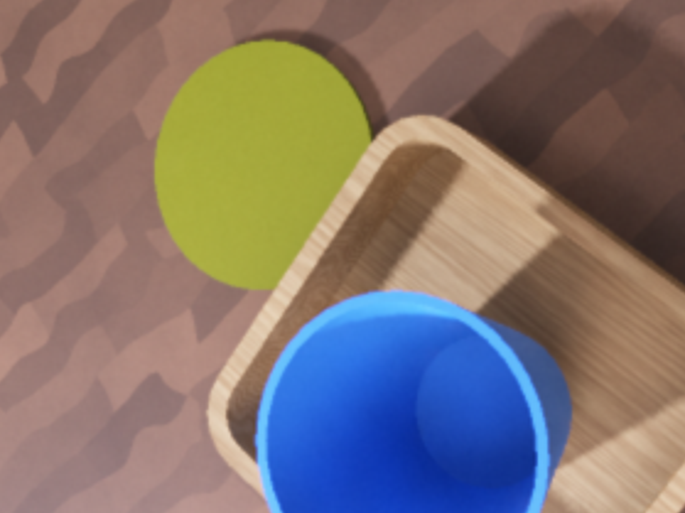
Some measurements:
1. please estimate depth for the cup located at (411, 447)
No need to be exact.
32 centimeters.
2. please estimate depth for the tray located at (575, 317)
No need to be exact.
31 centimeters.
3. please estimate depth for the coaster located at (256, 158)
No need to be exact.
37 centimeters.
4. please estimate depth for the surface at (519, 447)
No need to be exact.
31 centimeters.
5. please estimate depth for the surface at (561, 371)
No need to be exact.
31 centimeters.
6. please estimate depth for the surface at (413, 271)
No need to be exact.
34 centimeters.
